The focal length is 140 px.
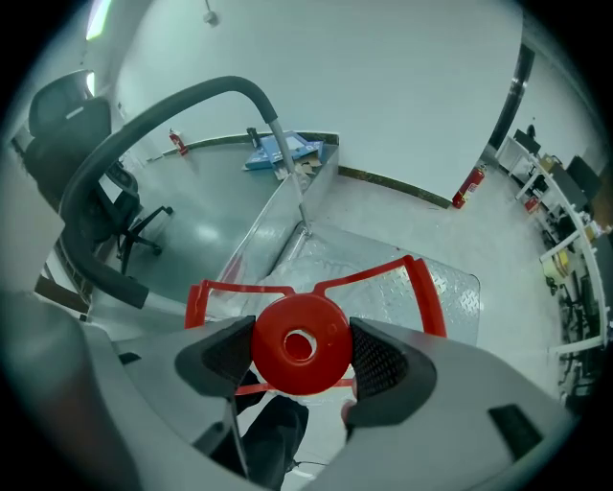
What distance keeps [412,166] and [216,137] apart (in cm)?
214.6

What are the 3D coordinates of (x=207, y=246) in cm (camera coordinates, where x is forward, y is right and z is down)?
(67.1, -52.0, 0.4)

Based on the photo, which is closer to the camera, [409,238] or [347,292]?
[347,292]

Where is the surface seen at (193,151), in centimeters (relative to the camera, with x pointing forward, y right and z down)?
(159.3, -166.7, -139.3)

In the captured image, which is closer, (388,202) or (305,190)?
(305,190)

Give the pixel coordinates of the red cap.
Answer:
[300,343]

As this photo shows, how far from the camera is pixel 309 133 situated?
1.007 m

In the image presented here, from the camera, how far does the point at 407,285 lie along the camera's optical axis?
53.2cm

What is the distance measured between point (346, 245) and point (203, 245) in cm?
73.9

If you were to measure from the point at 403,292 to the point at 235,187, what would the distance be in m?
1.130

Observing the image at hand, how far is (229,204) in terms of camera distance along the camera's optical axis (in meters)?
0.807

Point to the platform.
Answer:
(440, 285)

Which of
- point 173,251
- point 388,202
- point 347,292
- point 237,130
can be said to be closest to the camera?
point 347,292

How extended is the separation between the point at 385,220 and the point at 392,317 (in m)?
0.661

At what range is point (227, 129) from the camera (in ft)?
4.125

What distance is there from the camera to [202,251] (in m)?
0.661

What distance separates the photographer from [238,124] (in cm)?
115.1

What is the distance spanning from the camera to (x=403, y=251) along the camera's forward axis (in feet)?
2.018

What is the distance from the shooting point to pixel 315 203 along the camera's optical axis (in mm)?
932
